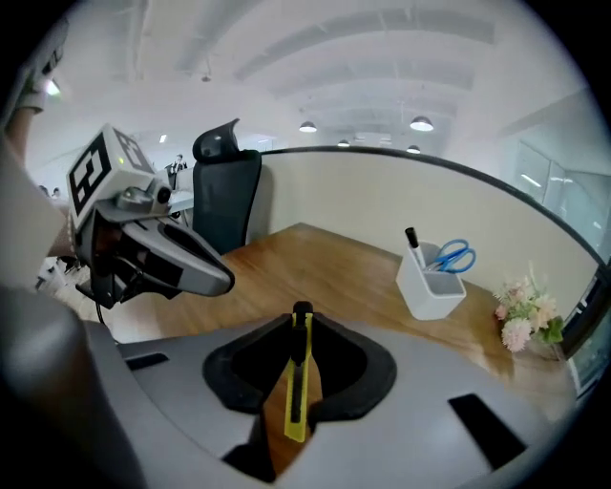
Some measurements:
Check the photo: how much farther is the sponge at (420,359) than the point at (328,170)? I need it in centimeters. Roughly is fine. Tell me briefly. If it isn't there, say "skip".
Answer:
skip
